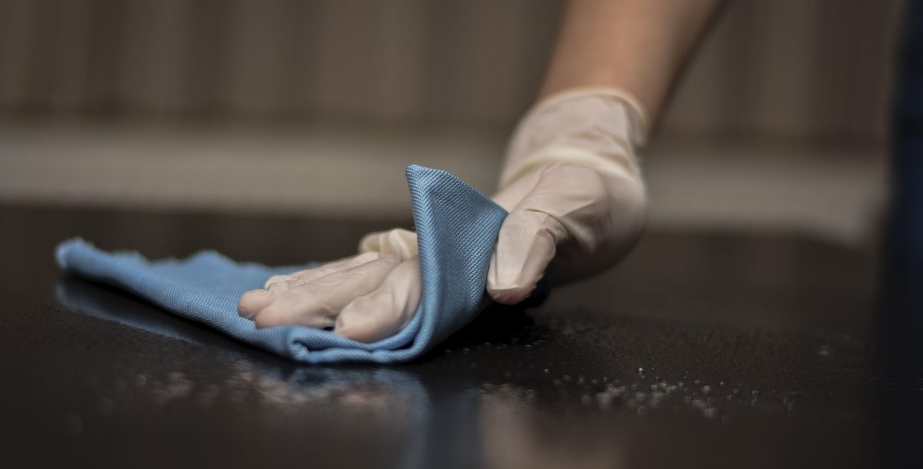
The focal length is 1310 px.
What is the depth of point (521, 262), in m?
0.561
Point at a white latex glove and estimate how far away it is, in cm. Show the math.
Location: (540, 225)
Opposite edges: (258, 325), (642, 137)
Apparent size = sqrt((642 - 258)^2 + (325 - 137)^2) = 428 px
Real size: about 20.2 cm
Distance = focal length * real size / apparent size = 1310 * 20.2 / 428 = 61.8 cm
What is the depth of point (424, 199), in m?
0.529
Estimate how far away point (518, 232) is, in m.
0.570
